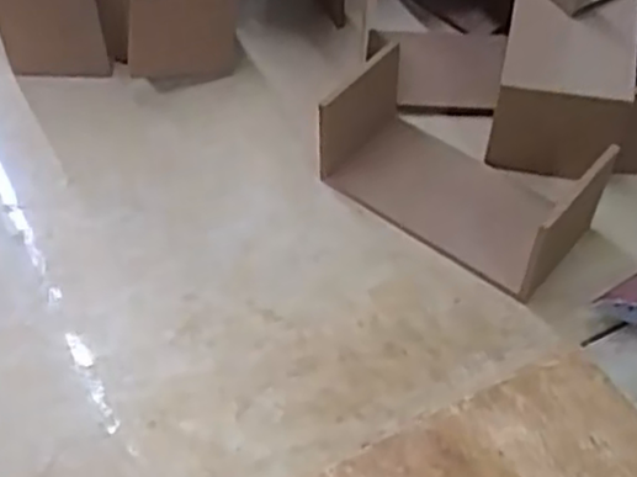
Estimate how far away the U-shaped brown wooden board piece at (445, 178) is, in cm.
43.6
